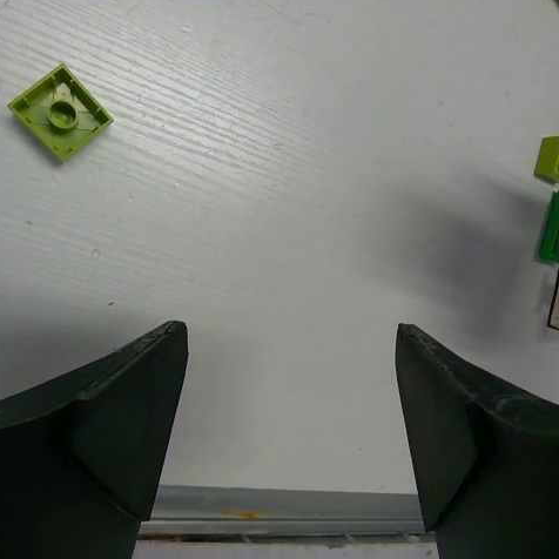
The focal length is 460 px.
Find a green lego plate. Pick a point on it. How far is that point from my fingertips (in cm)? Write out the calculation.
Where the fingertips would meet: pixel (289, 333), depth: about 14.9 cm
Green lego plate: pixel (58, 109), depth: about 21.8 cm
Ahead = object depth - fingertip depth = 21.8 - 14.9 = 6.9 cm
Right of the fingertips: about -11.3 cm
Down from the fingertips: about -9.9 cm
Distance = sqrt(ahead^2 + right^2 + down^2) = sqrt(6.9^2 + (-11.3)^2 + (-9.9)^2) = 16.5 cm
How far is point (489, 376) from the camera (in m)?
0.099
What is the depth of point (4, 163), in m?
0.224
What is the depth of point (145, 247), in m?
0.261
